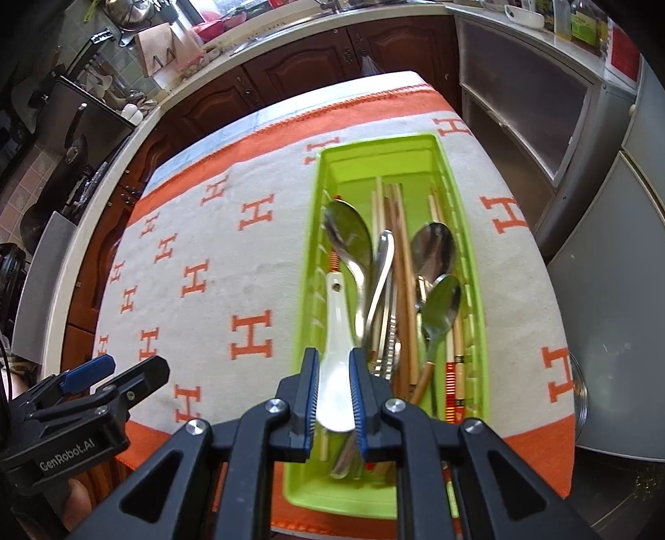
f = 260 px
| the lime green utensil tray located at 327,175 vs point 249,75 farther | Point 249,75 |
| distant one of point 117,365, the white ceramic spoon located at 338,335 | Point 117,365 |
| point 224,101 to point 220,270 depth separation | 18.4 inches |
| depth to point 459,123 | 10.7 inches |
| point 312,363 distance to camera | 4.1 inches |
